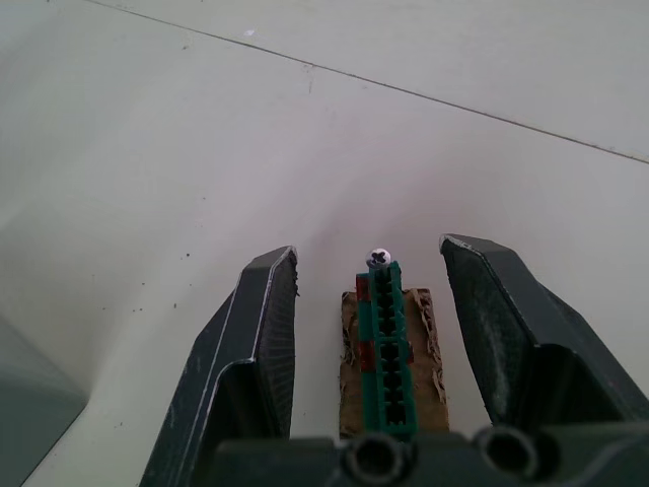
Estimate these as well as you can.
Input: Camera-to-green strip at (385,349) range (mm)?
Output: 97
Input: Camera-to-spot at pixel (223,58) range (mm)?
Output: 194
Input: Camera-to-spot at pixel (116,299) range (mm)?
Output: 134
